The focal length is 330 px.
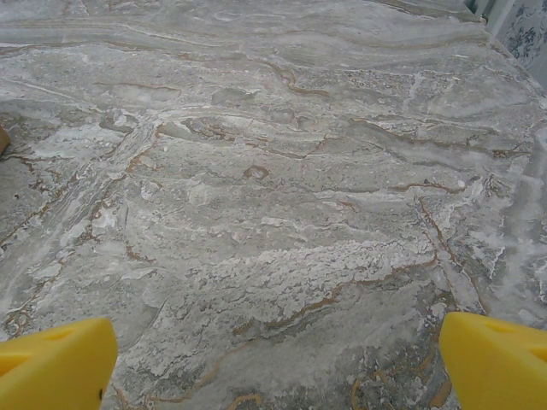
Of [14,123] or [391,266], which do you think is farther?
[14,123]

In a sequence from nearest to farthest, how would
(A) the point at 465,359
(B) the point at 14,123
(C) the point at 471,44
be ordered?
(A) the point at 465,359 → (B) the point at 14,123 → (C) the point at 471,44

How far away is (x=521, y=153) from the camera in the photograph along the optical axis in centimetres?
21.9

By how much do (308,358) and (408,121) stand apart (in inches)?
6.89

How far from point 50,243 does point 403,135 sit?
0.724 ft

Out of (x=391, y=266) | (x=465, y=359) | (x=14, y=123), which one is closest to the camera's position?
(x=465, y=359)

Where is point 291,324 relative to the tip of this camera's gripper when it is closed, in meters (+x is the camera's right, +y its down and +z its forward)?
(0.007, 0.017, 0.055)

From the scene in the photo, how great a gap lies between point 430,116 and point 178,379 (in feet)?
0.749

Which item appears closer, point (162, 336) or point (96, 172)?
point (162, 336)

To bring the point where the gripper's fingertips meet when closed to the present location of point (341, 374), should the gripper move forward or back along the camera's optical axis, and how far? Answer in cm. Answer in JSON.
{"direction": "forward", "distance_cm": 4.3}

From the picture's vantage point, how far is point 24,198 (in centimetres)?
18.5

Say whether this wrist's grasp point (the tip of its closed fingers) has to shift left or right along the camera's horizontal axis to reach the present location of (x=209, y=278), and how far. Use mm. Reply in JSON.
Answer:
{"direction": "left", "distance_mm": 32}

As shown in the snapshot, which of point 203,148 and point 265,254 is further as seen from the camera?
point 203,148

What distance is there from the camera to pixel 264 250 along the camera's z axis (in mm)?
170

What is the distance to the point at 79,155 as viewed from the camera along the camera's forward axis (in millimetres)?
207

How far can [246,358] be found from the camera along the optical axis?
0.139 meters

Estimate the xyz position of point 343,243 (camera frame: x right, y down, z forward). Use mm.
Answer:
(36, 20, 174)

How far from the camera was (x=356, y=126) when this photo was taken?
0.230 meters

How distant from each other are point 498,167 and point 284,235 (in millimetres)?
147

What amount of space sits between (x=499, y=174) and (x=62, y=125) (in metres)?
0.286

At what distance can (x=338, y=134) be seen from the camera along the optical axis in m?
0.225

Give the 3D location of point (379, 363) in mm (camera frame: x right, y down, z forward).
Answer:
(44, 66, 139)

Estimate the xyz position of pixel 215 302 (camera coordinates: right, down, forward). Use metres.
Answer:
(-0.027, 0.045, 0.153)

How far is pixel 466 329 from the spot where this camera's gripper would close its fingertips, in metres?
0.048

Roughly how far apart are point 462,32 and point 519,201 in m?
0.209

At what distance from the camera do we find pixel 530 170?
209 mm

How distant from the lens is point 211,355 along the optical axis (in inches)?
5.49
